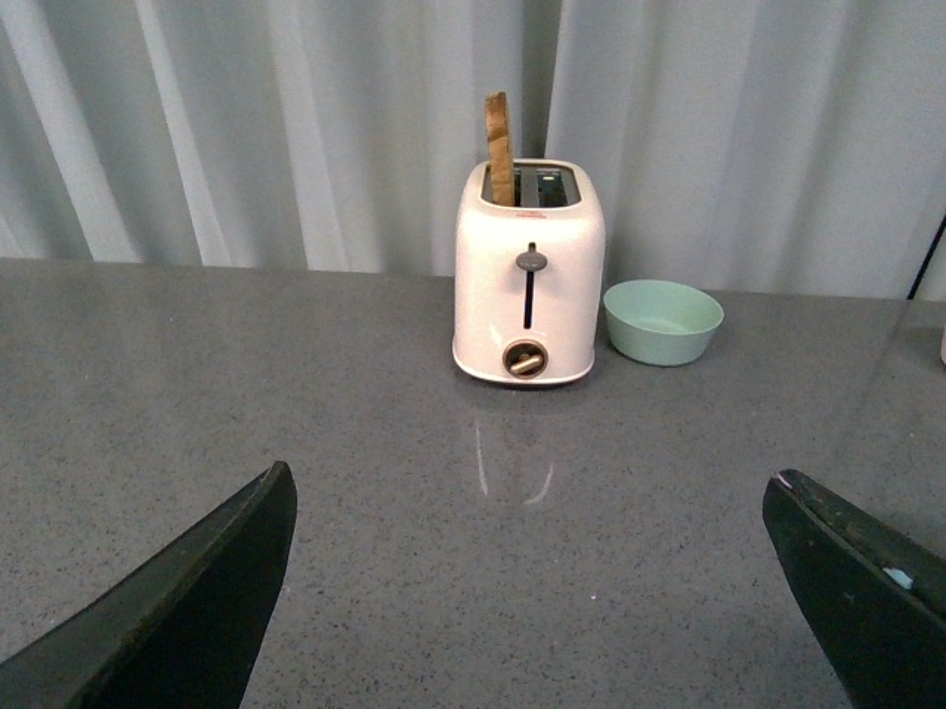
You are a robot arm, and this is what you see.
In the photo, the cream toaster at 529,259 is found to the right of the gripper.
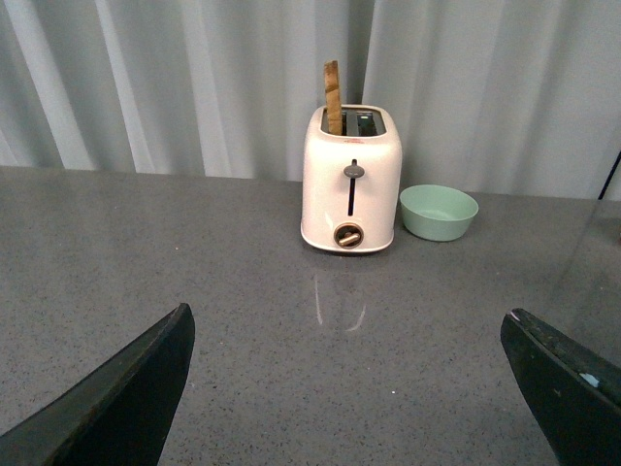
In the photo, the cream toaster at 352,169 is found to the right of the gripper.
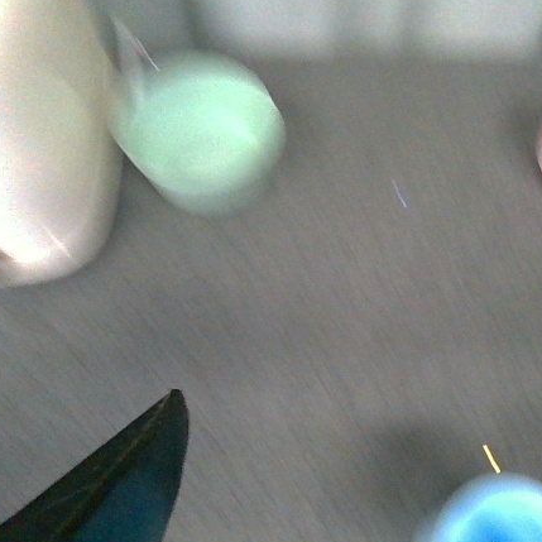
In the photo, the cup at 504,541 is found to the right of the gripper.
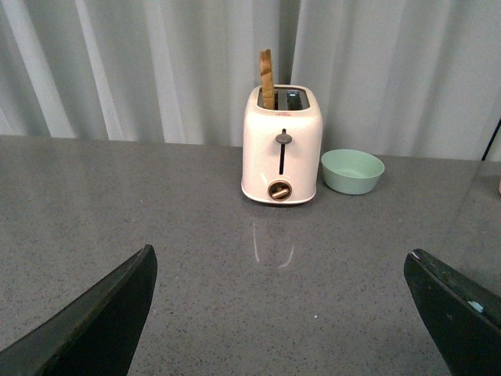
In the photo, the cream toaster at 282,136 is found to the right of the gripper.
